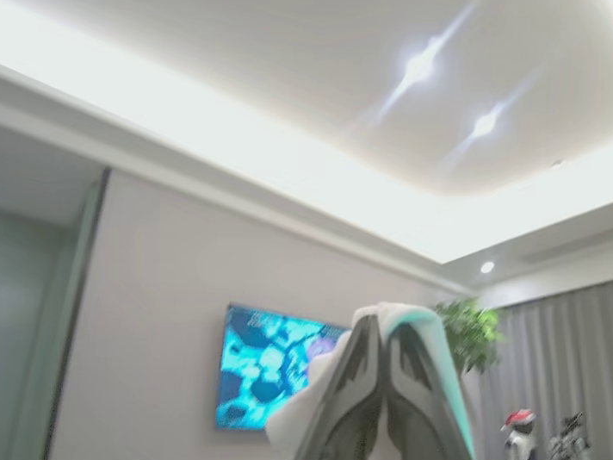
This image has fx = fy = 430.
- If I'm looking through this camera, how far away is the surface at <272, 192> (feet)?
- 9.5 ft
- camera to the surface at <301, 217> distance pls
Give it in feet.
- 10.2 ft
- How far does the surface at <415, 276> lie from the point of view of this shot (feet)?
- 11.9 ft
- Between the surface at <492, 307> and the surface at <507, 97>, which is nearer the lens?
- the surface at <507, 97>
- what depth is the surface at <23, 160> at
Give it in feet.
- 8.4 ft
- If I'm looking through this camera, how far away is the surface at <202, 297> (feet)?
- 8.4 ft
